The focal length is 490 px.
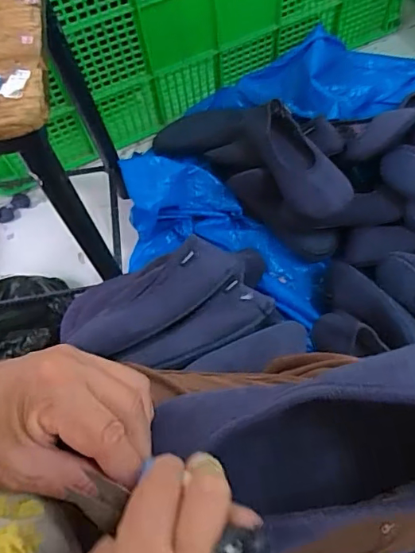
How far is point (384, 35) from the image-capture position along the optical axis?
114.6cm

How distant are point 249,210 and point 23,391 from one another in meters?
0.695

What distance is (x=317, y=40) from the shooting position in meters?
0.982

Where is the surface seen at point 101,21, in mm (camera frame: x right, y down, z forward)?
(-172, -427, 799)

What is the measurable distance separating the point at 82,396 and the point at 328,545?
0.631 ft

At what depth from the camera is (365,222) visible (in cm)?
82.9

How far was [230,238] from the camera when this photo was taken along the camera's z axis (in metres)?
0.919

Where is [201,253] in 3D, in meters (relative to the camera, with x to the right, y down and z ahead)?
(-0.004, -0.035, 0.654)

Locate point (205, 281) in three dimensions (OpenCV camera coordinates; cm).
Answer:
(0.1, 0.3, 63.3)

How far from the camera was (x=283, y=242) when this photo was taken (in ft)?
2.947

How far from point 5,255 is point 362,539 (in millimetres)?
843

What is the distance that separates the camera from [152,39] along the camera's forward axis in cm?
85.7

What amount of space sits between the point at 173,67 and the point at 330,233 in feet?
1.441

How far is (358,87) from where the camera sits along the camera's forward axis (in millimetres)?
1046

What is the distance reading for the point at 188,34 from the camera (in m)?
0.881

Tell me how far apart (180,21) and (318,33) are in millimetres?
319

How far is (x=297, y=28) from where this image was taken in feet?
3.315
